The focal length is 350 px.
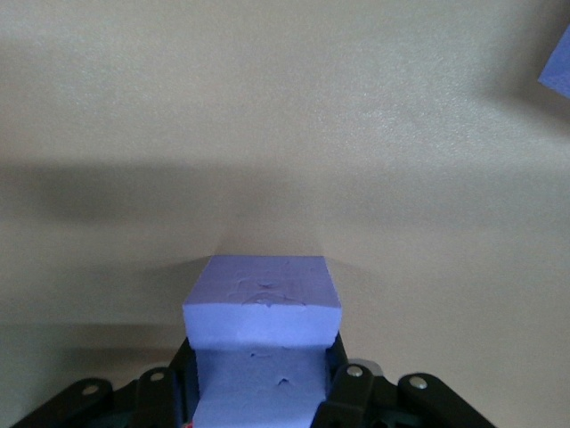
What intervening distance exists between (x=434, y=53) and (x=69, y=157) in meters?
0.189

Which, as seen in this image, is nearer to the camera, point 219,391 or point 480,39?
point 219,391

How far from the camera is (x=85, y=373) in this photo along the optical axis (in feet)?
0.642

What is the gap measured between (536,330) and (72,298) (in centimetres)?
26.1

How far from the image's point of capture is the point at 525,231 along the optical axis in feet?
0.604

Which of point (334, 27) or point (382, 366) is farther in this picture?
point (382, 366)

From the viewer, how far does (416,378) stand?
0.107 metres

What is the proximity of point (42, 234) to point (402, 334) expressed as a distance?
20.3 centimetres

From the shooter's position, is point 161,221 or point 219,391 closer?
point 219,391

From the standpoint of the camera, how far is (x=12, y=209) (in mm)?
178

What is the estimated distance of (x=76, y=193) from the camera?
0.579 ft

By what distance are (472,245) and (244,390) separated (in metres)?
0.138

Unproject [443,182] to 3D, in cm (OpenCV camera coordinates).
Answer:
(8.1, -1.7, 17.8)

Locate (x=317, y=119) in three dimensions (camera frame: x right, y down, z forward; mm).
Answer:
(15, -48, 171)

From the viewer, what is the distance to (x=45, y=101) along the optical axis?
16.8cm

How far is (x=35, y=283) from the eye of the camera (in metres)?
0.185

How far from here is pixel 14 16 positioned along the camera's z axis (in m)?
0.161

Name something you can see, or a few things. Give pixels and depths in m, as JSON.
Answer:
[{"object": "purple block", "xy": [262, 313], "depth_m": 0.125}]
